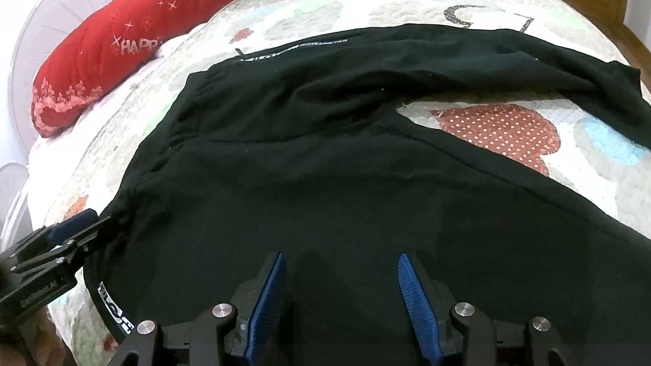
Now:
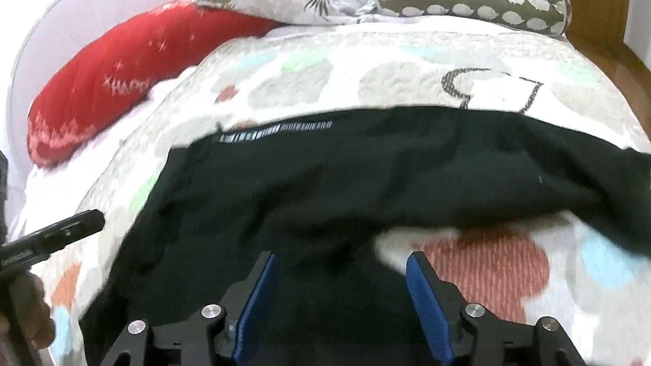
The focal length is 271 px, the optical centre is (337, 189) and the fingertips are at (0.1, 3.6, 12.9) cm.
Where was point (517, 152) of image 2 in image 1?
[515, 52]
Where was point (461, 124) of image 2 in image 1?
[464, 36]
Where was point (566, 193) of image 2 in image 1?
[561, 76]
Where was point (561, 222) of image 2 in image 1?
[562, 106]
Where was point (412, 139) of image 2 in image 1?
[420, 41]
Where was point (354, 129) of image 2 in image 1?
[367, 40]
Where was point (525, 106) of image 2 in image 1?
[519, 30]
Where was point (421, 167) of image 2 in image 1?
[430, 55]
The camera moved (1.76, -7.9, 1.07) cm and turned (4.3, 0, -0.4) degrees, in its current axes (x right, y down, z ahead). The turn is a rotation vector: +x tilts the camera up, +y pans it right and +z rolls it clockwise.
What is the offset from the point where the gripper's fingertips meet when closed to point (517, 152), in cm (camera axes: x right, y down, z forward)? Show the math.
In image 1: (515, 52)
Lens distortion: too large to triangulate
Depth: about 17.9 cm
Right of the camera: about 14.3 cm
Down from the camera: about -3.0 cm
From the fingertips = (right, down, depth) - fingertips = (14.3, -3.0, 17.9) - (0.1, 3.6, 12.9) = (14.2, -6.6, 5.0) cm
Between the fingers? no
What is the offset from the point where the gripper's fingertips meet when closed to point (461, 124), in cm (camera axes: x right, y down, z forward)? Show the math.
In image 1: (464, 36)
Lens distortion: too large to triangulate
Depth: about 22.1 cm
Right of the camera: about 11.2 cm
Down from the camera: about -5.9 cm
From the fingertips = (right, down, depth) - fingertips = (11.2, -5.9, 22.1) - (0.1, 3.6, 12.9) = (11.1, -9.5, 9.2) cm
Between the fingers? no
